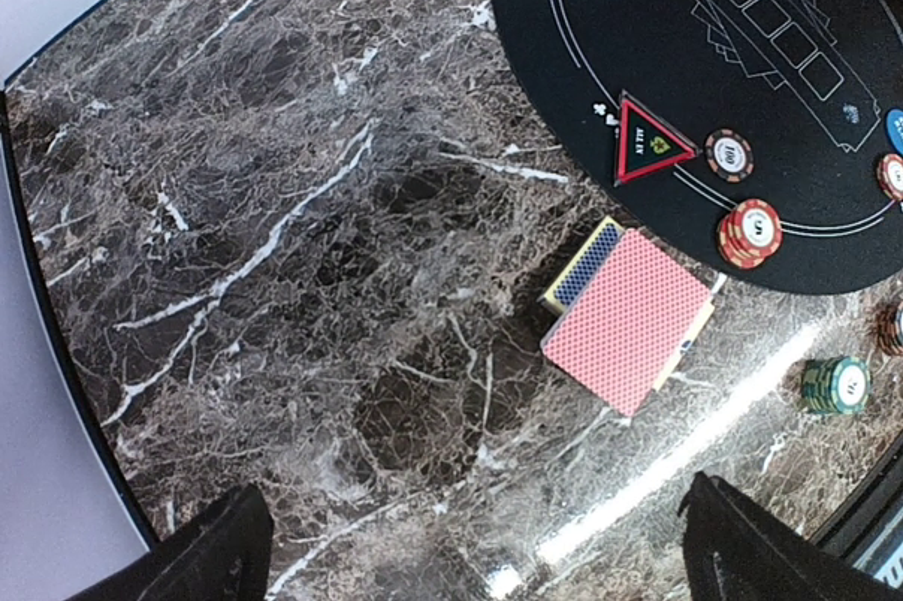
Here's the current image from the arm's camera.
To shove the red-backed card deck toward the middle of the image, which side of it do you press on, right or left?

right

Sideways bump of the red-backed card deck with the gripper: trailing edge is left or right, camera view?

left

